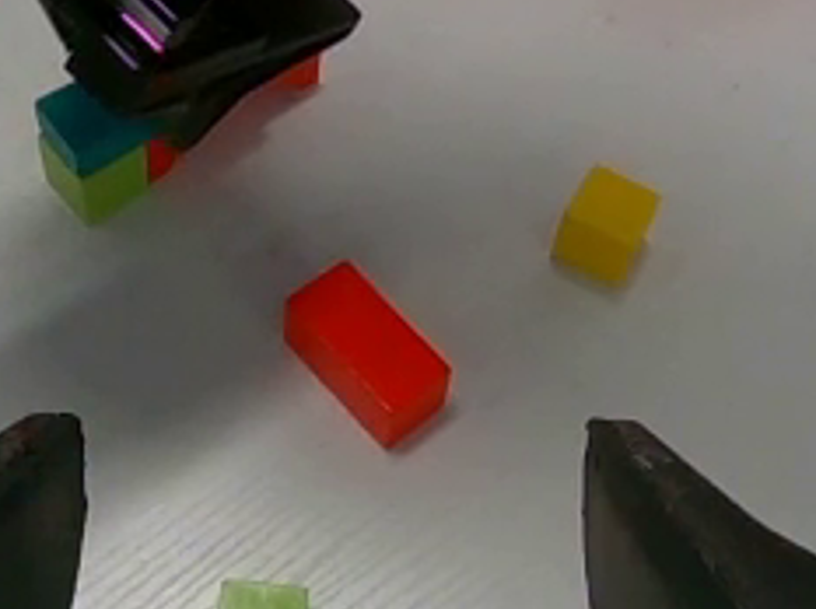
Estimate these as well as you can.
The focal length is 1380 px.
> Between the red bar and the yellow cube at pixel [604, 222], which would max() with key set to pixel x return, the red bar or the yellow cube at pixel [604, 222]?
the yellow cube
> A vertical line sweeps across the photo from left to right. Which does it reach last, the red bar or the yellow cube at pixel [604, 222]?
the yellow cube
